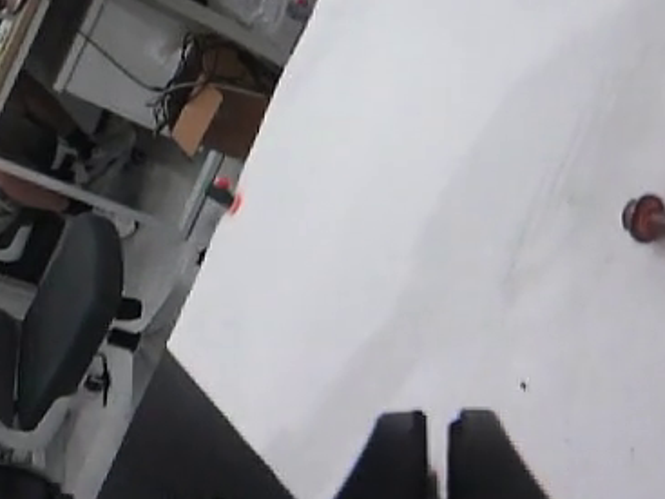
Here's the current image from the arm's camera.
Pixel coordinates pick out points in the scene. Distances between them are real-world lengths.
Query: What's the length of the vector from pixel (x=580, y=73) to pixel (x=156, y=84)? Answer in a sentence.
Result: Pixel (x=580, y=73) and pixel (x=156, y=84) are 2.319 metres apart.
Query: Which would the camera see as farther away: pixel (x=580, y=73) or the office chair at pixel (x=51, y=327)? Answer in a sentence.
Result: Depth comparison of pixel (x=580, y=73) and the office chair at pixel (x=51, y=327): the farther is the office chair at pixel (x=51, y=327).
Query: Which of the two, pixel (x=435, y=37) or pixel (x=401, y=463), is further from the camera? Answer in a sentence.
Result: For pixel (x=435, y=37) versus pixel (x=401, y=463), the deeper object is pixel (x=435, y=37).
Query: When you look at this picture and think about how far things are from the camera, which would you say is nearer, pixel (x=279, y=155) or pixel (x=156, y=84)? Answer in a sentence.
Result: Of pixel (x=279, y=155) and pixel (x=156, y=84), the camera is closer to pixel (x=279, y=155).
